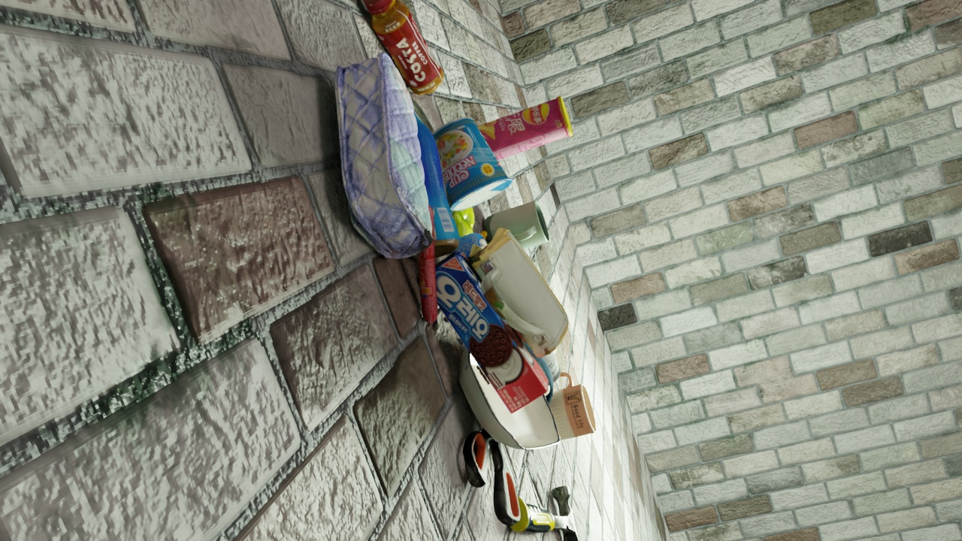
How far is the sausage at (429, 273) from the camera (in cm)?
80.0
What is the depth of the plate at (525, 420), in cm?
94.8
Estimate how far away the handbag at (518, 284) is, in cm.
88.0
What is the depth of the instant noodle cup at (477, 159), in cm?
98.9
